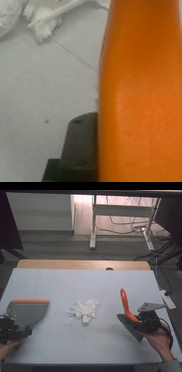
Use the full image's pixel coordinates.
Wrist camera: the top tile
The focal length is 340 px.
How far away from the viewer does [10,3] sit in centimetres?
23.9

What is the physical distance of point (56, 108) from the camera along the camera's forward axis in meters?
0.212

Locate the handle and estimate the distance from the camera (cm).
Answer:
(147,169), 7.2 cm

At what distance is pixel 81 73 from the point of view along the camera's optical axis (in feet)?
0.740

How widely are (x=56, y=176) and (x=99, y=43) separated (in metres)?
0.164

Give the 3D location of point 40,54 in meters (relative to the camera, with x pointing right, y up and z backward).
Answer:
(-0.035, 0.025, -0.239)

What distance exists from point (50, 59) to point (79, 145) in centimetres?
15.3

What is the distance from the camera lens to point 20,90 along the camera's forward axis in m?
0.224

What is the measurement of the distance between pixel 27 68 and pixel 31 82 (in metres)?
0.012

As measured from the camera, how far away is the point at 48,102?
0.709 ft

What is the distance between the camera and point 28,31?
253 millimetres

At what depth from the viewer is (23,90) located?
0.223 metres

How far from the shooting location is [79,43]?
0.240 m

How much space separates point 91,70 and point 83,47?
2.1 cm

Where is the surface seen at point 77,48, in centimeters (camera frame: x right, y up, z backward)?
(-0.9, 2.9, -23.8)
